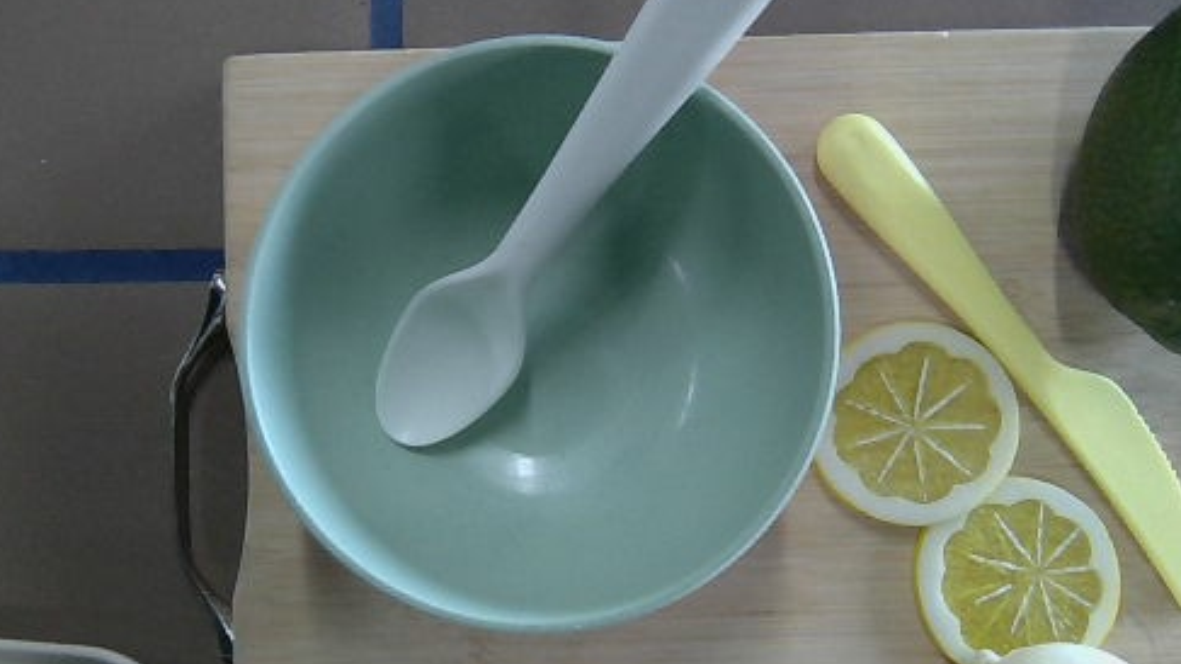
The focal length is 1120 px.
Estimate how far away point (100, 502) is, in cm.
34.3
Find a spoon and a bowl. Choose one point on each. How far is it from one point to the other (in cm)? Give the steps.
Spoon: at (452, 359), depth ≈ 29.1 cm
Bowl: at (646, 449), depth ≈ 29.2 cm
Gap in the image plane ≈ 5.6 cm
Depth gap = 29.2 - 29.1 = 0.1 cm
Total distance = sqrt(gap in the image plane^2 + depth gap^2) = sqrt(5.6^2 + 0.1^2) = 5.6 cm
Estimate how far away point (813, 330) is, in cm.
25.3
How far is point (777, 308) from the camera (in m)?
0.264
